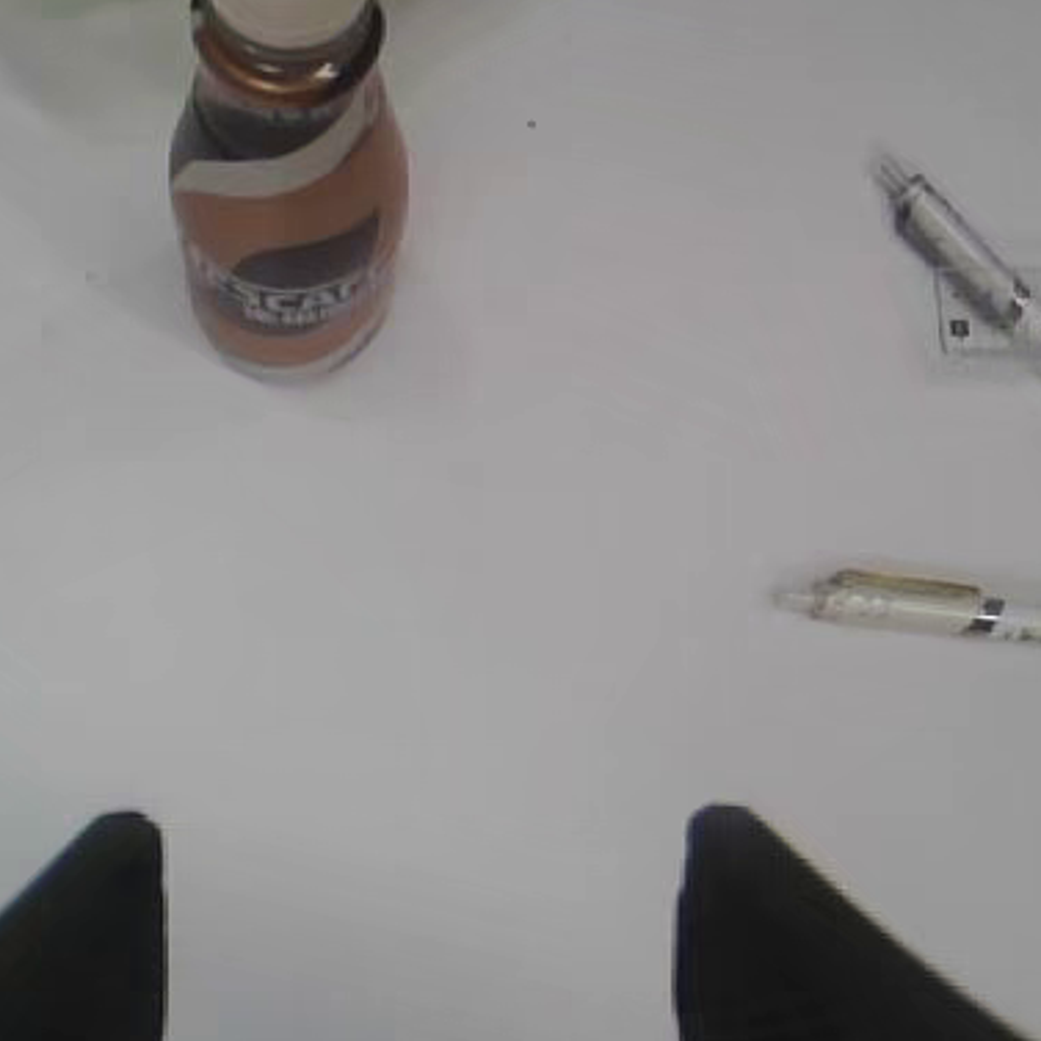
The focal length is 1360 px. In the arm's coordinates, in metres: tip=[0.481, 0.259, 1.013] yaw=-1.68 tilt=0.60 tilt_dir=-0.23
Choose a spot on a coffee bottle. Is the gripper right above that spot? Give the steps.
Coffee bottle: pixel (288, 167)
Where the gripper would land: (328, 874)
Gap right in the image ≈ -0.016 m
Gap up in the image ≈ 0.146 m
Image right, in the arm's axes = (cos(yaw), sin(yaw)) = (cos(-1.68), sin(-1.68)) = (-0.109, -0.994)
Image up, in the arm's axes = (-sin(yaw), cos(yaw)) = (0.994, -0.109)
Move = gap right * image right + gap up * image up = -0.016 * (-0.109, -0.994) + 0.146 * (0.994, -0.109) = (0.147, 0.000) m
New position = tip + move = (0.481, 0.259) + (0.147, 0.000) = (0.628, 0.259) m
Distance to move = sqrt(0.147^2 + 0.000^2) = 0.147 m
Lined up (within 0.02 m)? 0.147 >= 0.02, so no
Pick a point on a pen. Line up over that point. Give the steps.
Pen: pixel (926, 219)
Where the gripper would land: (328, 874)
Gap right in the image ≈ 0.176 m
Gap up in the image ≈ 0.195 m
Image right, in the arm's axes = (cos(yaw), sin(yaw)) = (cos(-1.68), sin(-1.68)) = (-0.109, -0.994)
Image up, in the arm's axes = (-sin(yaw), cos(yaw)) = (0.994, -0.109)
Move = gap right * image right + gap up * image up = 0.176 * (-0.109, -0.994) + 0.195 * (0.994, -0.109) = (0.175, -0.196) m
New position = tip + move = (0.481, 0.259) + (0.175, -0.196) = (0.656, 0.063) m
Distance to move = sqrt(0.175^2 + (-0.196)^2) = 0.263 m
Lined up before moving (within 0.02 m)? 0.263 >= 0.02, so no
